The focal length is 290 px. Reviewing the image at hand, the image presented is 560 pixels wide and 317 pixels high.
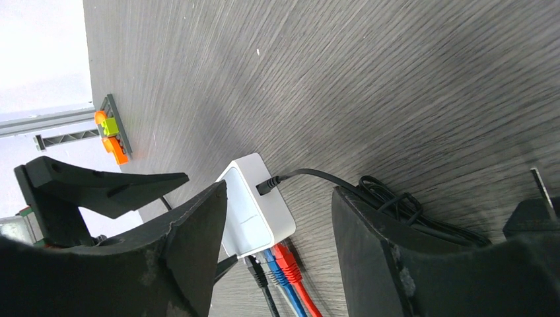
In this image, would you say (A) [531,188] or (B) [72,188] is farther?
(B) [72,188]

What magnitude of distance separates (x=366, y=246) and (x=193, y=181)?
0.986 ft

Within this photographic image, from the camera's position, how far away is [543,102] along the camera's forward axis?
89 mm

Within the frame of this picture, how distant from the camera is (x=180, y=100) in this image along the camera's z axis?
314mm

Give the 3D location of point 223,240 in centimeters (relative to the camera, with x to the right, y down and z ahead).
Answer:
(-5.7, 7.9, 27.7)

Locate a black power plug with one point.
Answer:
(268, 186)

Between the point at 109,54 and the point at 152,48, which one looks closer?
the point at 152,48

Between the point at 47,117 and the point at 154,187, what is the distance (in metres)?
0.77

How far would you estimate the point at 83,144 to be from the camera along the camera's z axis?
820 mm

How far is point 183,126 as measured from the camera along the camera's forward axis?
32.9 cm

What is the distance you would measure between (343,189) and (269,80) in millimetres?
90

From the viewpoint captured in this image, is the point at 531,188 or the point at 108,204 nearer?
the point at 531,188

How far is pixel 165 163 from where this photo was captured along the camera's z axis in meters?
0.43

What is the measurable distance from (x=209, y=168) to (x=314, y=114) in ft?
0.58

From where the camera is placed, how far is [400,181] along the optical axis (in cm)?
13.6

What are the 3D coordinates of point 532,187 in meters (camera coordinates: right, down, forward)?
(0.087, 0.010, 0.098)

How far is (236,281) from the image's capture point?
0.35 metres

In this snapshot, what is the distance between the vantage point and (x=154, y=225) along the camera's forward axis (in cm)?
9.1
